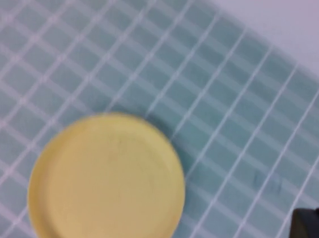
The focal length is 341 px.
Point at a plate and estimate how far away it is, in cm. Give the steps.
Position in the image: (106, 189)
Opposite edges: (28, 191), (184, 191)
Span in pixels = 184 − 28 = 156 px
Actual span ≈ 19.5 cm
Depth = focal length × actual span ÷ span in pixels = 341 × 19.5 ÷ 156 = 42.6 cm
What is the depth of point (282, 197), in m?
0.489
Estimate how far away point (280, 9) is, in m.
0.488
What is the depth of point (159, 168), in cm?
46.1
